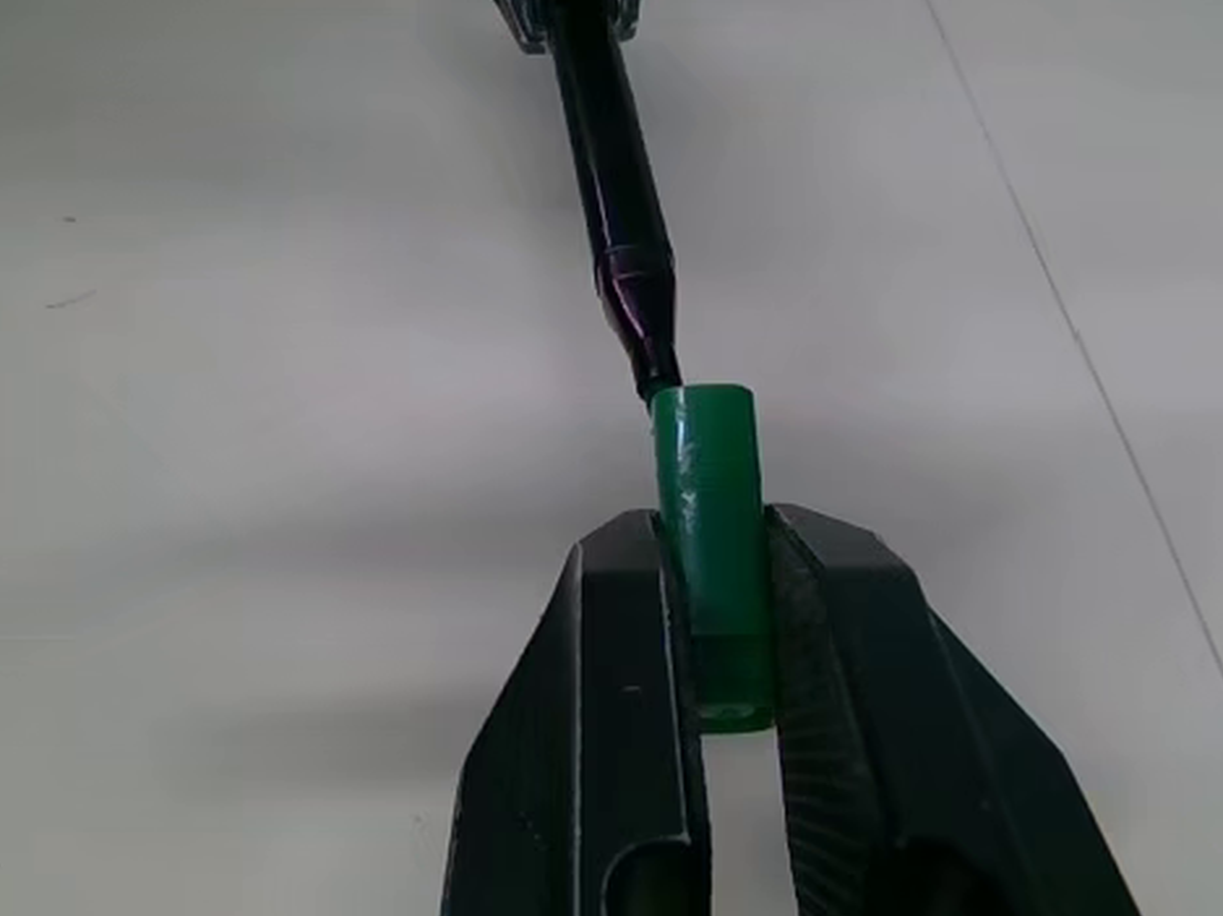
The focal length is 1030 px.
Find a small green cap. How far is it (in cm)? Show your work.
Pixel: (710, 538)
Endpoints: (699, 384), (736, 732)
Size in pixels = √((736 − 699)² + (732 − 384)²) = 350 px
Physical size ≈ 3.4 cm
Distance from the camera = focal length × physical size / size in pixels = 1030 × 3.4 / 350 = 10.0 cm
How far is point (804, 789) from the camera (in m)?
0.077
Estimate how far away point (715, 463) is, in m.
0.100
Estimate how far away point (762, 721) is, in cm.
9.3
